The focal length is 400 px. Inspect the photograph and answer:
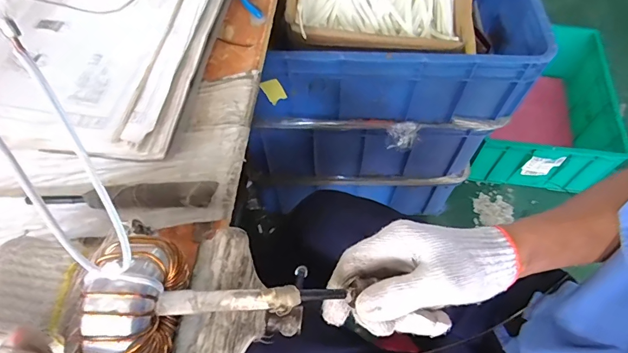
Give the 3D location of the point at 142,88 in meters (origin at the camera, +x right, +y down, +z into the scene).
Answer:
(-0.202, -0.104, 0.489)

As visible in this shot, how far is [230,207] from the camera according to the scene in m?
0.446

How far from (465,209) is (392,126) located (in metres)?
0.570

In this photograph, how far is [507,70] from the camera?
0.673 metres

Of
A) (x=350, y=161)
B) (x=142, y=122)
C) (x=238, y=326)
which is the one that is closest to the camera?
(x=238, y=326)

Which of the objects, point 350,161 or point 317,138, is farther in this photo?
point 350,161

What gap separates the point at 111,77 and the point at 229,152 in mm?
170

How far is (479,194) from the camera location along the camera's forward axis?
1.254 m

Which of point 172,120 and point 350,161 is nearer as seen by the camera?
point 172,120

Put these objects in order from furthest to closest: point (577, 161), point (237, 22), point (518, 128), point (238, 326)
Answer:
point (518, 128) > point (577, 161) > point (237, 22) > point (238, 326)

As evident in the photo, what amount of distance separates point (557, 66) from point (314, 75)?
104.3 centimetres

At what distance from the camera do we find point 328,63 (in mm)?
675

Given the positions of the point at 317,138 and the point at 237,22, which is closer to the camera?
the point at 237,22

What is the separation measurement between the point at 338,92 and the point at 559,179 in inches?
32.49

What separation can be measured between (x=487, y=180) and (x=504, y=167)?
0.086 meters

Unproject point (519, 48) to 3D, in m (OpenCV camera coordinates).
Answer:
(0.418, -0.260, 0.790)

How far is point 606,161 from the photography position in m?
1.052

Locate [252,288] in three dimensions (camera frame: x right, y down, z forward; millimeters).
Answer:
(-43, 79, 285)

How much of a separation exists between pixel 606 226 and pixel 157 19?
0.568 metres

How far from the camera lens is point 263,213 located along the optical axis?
124.4cm

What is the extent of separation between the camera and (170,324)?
25.7 centimetres

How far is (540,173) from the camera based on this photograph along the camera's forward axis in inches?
45.77

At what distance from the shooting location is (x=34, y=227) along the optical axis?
431mm
